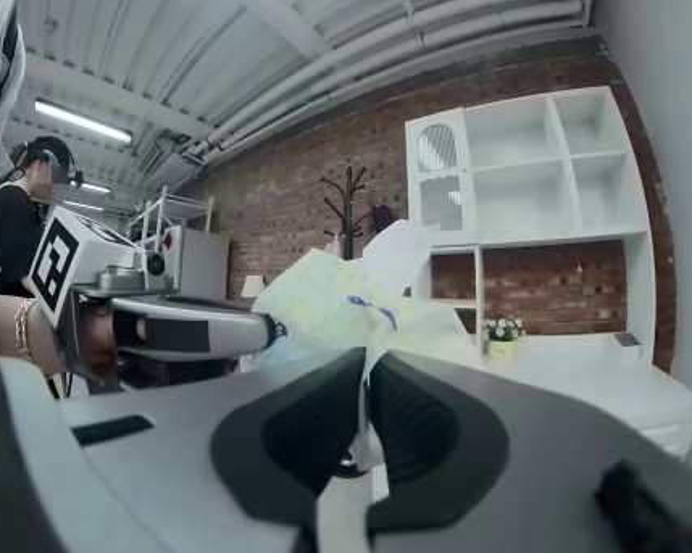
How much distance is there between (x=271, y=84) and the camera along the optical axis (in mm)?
1948

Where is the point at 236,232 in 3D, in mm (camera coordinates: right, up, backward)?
(-1248, 461, -2625)

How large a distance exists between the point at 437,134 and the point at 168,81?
9.422 feet

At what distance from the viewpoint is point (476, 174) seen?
3.066ft

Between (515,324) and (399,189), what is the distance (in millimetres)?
1027

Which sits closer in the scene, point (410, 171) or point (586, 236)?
point (586, 236)

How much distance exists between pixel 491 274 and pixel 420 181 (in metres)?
0.615

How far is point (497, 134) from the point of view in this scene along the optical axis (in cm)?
102.0

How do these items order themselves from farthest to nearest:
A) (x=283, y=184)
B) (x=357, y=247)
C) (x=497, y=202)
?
(x=283, y=184) > (x=357, y=247) > (x=497, y=202)

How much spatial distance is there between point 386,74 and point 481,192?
112.7 centimetres

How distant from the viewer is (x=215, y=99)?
215.1cm

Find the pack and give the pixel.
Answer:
[347, 300]

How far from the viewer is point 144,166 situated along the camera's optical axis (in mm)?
3286

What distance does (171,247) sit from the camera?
2.208 meters

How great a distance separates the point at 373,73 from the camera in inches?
54.84

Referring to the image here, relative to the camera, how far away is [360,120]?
164.4cm

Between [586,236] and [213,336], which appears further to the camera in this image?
[586,236]

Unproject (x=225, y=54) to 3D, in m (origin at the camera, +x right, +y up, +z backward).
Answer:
(-1.152, 1.922, -1.518)
